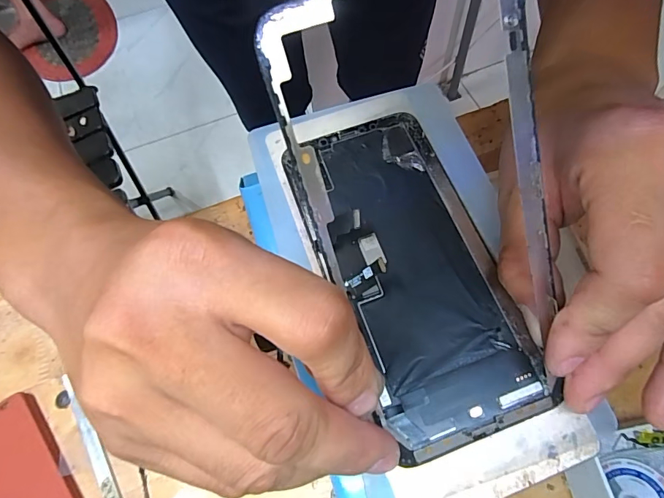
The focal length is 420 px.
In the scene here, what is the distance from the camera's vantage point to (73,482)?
282 mm

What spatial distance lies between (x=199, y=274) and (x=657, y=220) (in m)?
0.134

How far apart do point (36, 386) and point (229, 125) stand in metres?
1.076

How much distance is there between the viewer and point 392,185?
0.201 meters

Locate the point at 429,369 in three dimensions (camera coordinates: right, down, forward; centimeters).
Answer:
(3.9, 4.8, 16.5)

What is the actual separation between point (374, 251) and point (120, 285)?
4.06 inches

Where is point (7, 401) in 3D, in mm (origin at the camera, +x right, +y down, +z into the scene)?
(-225, 107, 304)

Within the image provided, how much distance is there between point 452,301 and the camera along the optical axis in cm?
17.5

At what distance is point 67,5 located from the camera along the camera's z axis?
1.481 metres

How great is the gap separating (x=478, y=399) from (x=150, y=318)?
0.122 m

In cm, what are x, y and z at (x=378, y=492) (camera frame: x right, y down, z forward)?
(2.3, 11.8, 20.1)

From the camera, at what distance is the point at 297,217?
20.0 centimetres

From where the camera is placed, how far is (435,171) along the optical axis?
7.98 inches

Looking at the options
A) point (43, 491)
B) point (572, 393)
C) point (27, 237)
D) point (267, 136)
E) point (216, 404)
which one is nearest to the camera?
point (216, 404)

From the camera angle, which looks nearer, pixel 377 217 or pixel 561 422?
pixel 561 422

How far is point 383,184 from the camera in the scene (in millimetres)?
201

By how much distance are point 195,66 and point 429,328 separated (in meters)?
1.412

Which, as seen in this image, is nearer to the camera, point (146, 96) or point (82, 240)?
point (82, 240)

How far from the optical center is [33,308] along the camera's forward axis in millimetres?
171

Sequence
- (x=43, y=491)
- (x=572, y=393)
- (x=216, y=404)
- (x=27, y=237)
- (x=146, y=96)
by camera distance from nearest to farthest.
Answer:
(x=216, y=404) → (x=572, y=393) → (x=27, y=237) → (x=43, y=491) → (x=146, y=96)

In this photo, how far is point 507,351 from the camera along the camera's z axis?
16.6 cm

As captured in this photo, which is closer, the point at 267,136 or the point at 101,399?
the point at 101,399

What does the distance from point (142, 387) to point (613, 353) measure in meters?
0.150
